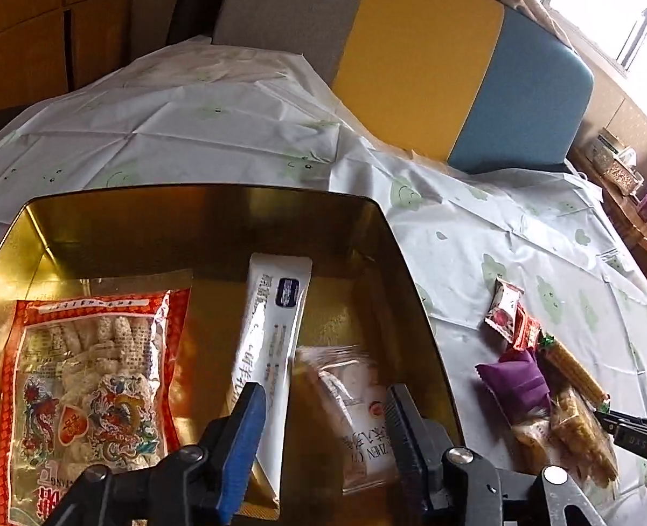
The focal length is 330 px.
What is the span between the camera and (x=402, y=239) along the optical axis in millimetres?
300

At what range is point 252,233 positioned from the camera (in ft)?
0.797

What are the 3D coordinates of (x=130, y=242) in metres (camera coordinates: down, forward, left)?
(-0.019, 0.222, 0.147)

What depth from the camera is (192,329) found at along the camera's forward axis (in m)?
0.192

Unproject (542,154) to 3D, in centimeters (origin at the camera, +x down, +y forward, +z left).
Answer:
(-35.4, 81.8, -66.4)

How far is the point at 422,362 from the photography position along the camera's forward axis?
0.173 m

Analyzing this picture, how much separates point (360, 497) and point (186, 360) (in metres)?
0.129

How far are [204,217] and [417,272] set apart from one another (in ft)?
0.585

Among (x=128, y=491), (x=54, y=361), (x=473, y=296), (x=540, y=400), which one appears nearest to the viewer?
(x=128, y=491)

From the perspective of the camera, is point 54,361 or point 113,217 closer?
point 54,361

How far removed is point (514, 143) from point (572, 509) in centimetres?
101.3

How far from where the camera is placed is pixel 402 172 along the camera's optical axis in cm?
38.0

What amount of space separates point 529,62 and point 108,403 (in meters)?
1.094

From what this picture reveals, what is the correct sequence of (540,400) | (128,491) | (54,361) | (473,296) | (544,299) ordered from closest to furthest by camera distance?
(128,491) < (54,361) < (540,400) < (473,296) < (544,299)

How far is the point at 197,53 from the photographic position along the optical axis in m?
0.599

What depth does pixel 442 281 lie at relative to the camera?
0.280m

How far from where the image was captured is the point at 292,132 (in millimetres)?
387

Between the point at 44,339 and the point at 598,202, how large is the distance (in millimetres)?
1161

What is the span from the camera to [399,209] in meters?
0.327

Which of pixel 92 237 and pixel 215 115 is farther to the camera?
pixel 215 115

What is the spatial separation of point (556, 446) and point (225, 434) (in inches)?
9.55

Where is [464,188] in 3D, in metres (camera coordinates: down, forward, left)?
(-0.105, 0.415, -0.190)

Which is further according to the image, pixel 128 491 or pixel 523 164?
pixel 523 164
